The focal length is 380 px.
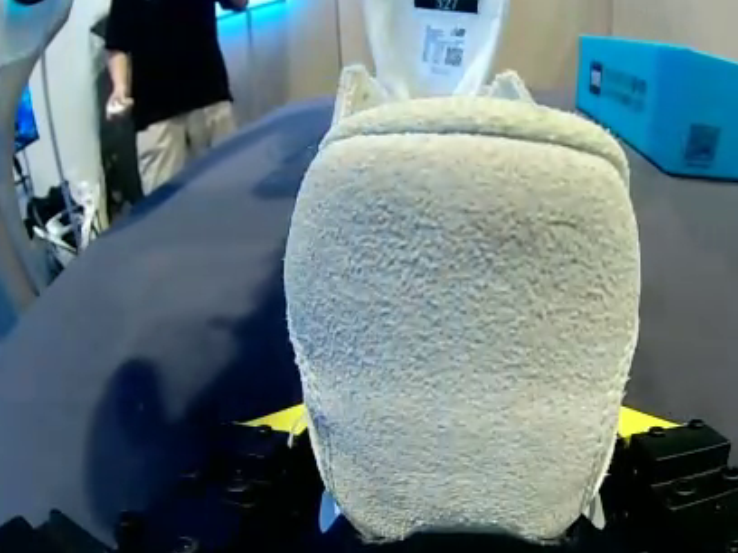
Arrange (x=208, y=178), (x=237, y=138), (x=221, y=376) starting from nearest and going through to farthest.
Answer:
(x=221, y=376), (x=208, y=178), (x=237, y=138)

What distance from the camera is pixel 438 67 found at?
164 millimetres

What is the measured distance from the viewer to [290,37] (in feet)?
5.507

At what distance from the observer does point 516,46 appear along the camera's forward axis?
1.330m

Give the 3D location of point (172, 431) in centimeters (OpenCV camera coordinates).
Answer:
(-9.7, 7.1, 15.3)

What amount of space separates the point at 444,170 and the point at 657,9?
202.4cm

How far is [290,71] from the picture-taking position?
1.793 m

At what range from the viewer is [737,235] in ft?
0.635

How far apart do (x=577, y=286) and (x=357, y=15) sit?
1966mm

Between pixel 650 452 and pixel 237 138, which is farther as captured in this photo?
pixel 237 138

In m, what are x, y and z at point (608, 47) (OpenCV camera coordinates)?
(0.323, -0.336, 0.394)

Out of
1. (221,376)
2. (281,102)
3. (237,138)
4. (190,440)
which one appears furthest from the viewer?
(281,102)

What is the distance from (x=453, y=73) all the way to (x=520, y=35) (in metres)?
1.579

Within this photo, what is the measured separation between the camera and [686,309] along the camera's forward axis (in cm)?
15.3

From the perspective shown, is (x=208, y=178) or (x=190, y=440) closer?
(x=190, y=440)

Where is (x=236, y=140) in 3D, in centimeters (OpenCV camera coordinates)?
(-24.8, -23.5, 62.4)

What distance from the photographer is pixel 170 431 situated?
0.501 feet

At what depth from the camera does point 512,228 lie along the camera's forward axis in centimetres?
5.1

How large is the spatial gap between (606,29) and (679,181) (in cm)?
164.2

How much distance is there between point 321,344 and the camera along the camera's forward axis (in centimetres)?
6.7

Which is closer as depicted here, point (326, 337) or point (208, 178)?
point (326, 337)

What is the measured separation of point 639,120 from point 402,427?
470mm

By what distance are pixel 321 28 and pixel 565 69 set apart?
4.035 ft
